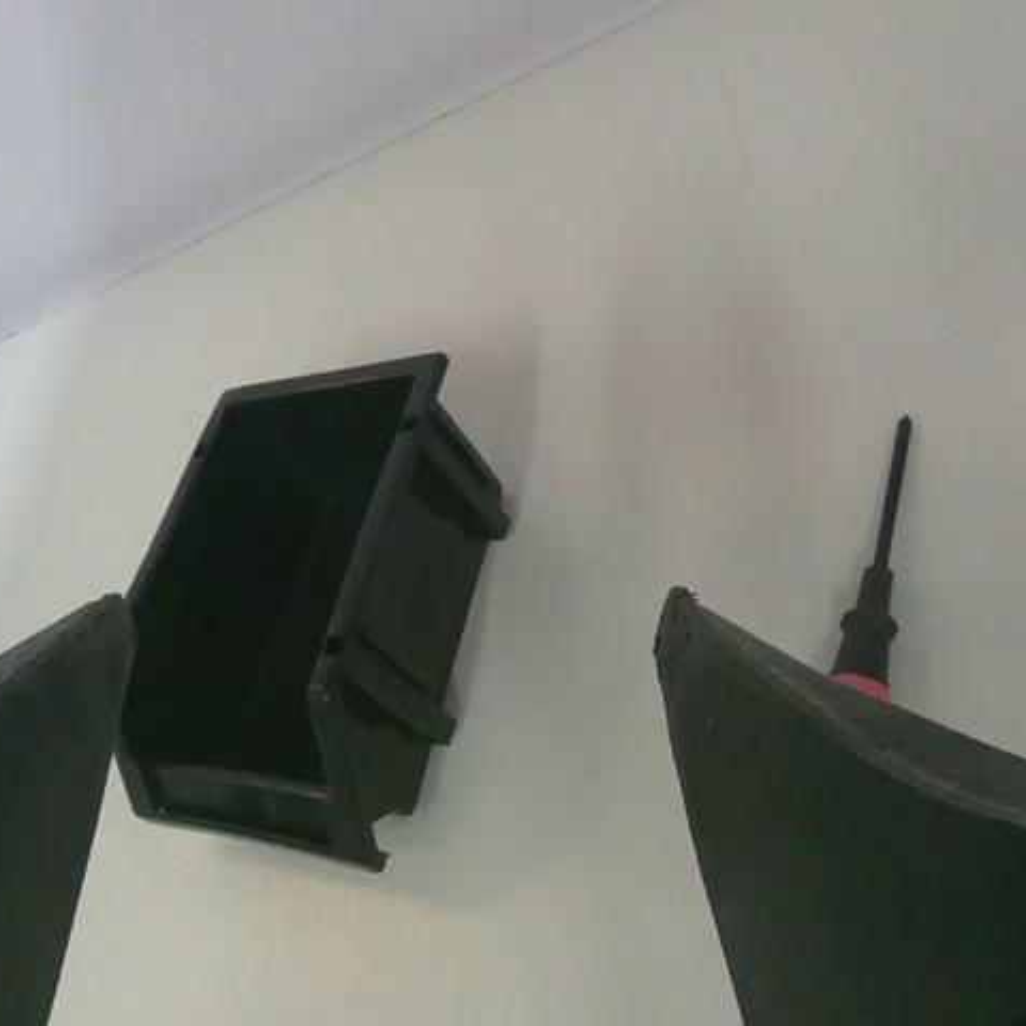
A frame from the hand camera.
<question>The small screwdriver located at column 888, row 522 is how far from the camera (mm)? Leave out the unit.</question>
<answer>289</answer>
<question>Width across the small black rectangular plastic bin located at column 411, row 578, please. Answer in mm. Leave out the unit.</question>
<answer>132</answer>
